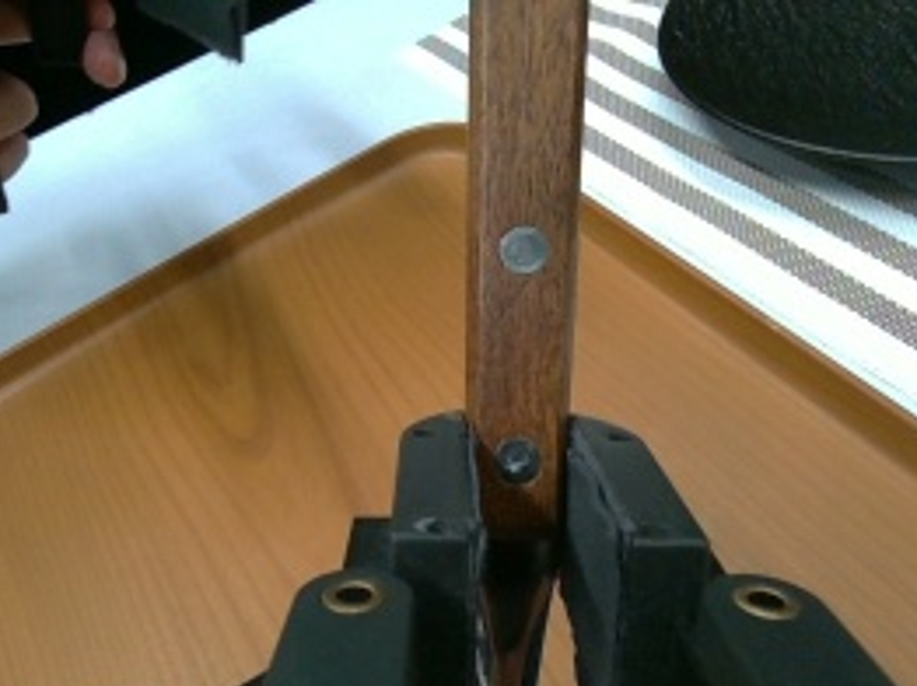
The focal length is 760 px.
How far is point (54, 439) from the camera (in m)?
0.279
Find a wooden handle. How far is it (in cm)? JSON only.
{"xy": [526, 106], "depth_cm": 8.2}
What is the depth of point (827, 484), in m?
0.193
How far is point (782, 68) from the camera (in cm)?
29.6
